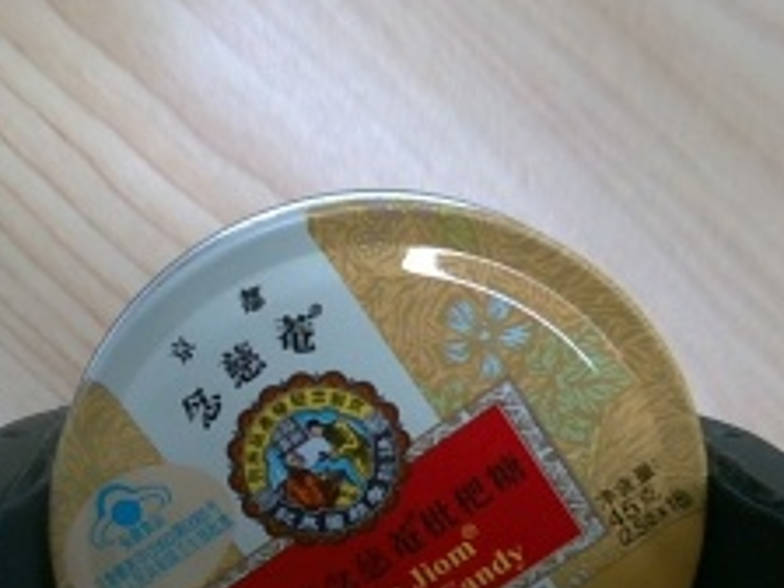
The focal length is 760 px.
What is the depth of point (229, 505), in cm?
6.8
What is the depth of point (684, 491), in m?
0.072
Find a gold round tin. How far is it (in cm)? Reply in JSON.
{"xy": [376, 530], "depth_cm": 6.9}
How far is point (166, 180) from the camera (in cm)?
16.7
